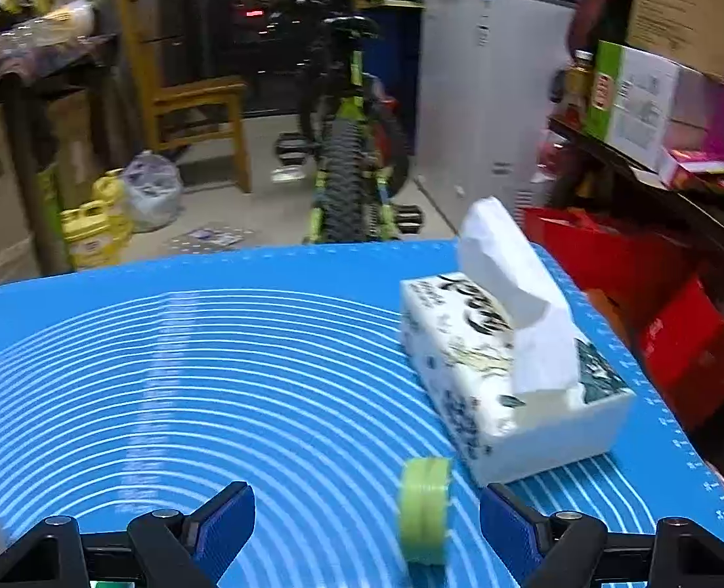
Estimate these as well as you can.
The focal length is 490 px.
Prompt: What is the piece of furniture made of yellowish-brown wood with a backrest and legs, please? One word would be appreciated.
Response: Chair

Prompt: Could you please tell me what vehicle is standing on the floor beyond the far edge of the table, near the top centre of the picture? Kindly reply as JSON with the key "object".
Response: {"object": "bicycle"}

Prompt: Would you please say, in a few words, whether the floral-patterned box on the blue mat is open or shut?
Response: Open at the top

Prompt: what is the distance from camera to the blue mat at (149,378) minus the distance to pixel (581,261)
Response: -59.4 cm

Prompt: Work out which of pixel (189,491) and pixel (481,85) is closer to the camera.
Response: pixel (189,491)

